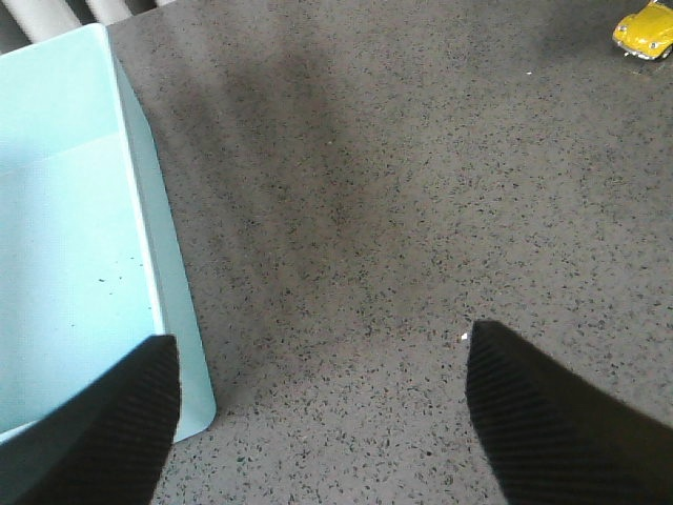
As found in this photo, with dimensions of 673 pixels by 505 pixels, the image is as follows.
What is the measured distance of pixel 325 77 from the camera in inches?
19.48

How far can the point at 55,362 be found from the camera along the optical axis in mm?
359

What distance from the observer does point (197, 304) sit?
1.213 feet

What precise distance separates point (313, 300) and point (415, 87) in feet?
0.743

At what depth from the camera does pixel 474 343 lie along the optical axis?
10.9 centimetres

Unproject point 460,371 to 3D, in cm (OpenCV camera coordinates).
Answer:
(7.5, 8.7, 31.5)

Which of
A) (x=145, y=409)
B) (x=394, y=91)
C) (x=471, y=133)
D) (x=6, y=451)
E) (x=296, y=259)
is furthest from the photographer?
(x=394, y=91)

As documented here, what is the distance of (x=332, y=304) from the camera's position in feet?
1.162

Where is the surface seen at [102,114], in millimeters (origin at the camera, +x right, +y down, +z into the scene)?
(-210, -103, 466)

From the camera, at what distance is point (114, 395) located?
0.280 feet

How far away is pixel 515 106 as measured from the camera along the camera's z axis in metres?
0.437

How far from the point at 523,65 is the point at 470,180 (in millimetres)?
143

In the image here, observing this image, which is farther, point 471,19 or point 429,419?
point 471,19

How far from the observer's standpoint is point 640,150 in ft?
1.275

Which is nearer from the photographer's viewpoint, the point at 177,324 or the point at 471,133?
the point at 177,324

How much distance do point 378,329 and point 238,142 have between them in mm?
221

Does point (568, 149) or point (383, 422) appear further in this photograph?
point (568, 149)

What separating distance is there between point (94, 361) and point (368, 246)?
0.205 metres

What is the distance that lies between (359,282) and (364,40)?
0.276 meters

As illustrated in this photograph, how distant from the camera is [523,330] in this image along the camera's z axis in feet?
1.063

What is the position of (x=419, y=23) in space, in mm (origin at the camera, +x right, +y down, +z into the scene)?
(82, -207, 523)

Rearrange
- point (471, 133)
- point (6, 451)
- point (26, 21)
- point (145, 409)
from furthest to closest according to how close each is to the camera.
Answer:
point (26, 21)
point (471, 133)
point (145, 409)
point (6, 451)

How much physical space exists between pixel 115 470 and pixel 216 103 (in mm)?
451
